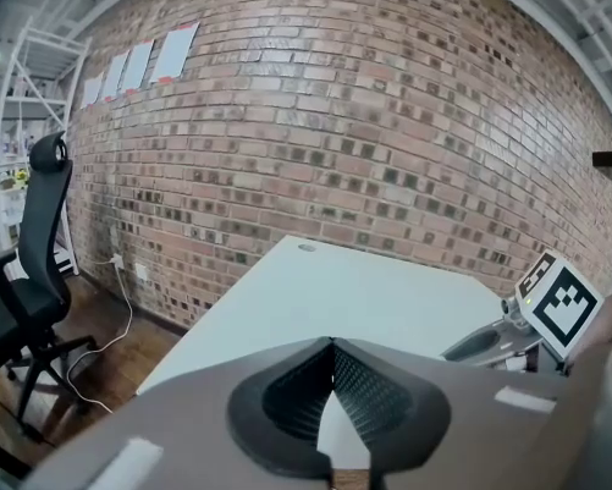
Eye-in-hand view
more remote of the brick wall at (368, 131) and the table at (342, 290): brick wall
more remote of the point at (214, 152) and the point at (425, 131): point at (214, 152)
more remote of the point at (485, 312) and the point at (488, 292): point at (488, 292)
